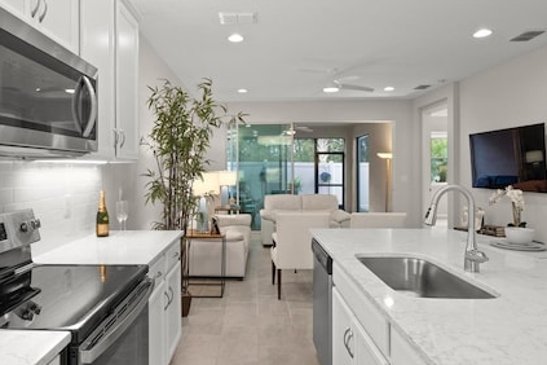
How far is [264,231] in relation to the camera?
6.93m

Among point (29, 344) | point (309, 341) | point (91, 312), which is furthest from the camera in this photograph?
point (309, 341)

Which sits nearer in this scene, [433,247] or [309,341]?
[433,247]

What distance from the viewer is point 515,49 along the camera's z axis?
15.3 feet

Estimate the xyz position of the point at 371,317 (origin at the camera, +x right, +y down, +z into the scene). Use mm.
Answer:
(361, 504, 1507)

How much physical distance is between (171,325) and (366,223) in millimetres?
2576

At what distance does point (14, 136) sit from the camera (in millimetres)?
1123

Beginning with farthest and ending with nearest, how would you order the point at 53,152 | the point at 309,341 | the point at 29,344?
the point at 309,341 → the point at 53,152 → the point at 29,344

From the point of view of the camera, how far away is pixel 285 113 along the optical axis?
7.62m

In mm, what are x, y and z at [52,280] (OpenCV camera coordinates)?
(-926, 408, 1567)

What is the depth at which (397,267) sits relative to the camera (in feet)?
6.98

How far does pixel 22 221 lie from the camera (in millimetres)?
1675

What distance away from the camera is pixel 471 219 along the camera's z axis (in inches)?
69.1

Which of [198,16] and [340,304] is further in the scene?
[198,16]

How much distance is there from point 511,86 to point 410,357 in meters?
5.00

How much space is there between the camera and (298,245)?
14.3 ft

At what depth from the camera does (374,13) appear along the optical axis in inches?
133

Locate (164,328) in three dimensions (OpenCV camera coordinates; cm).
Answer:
(-66, 87, 231)

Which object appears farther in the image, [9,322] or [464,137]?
[464,137]

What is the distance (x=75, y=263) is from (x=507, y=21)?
4.04 meters

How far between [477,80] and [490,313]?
17.7ft

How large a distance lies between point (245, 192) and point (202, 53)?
3871 mm

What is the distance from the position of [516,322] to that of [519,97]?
184 inches
